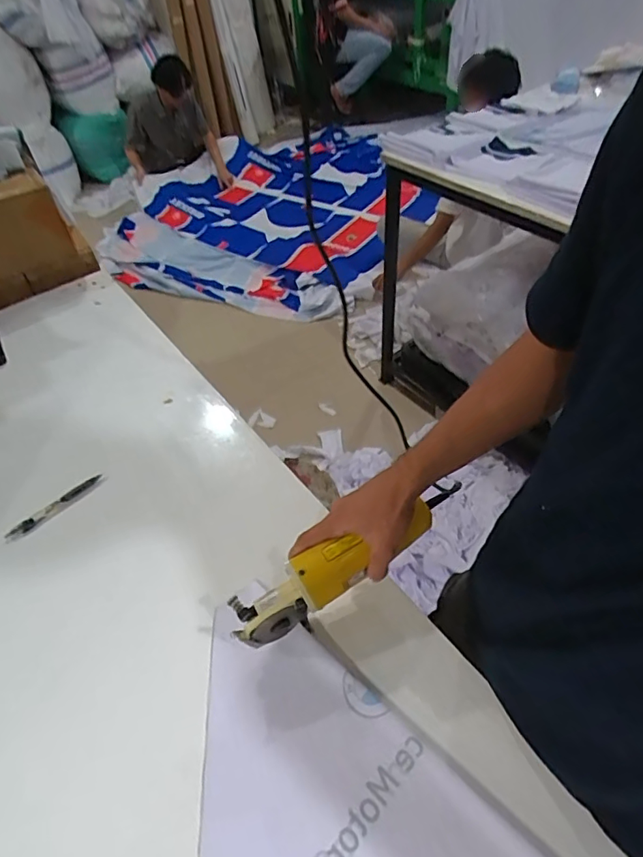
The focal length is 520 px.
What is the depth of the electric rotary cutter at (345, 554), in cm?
57.3
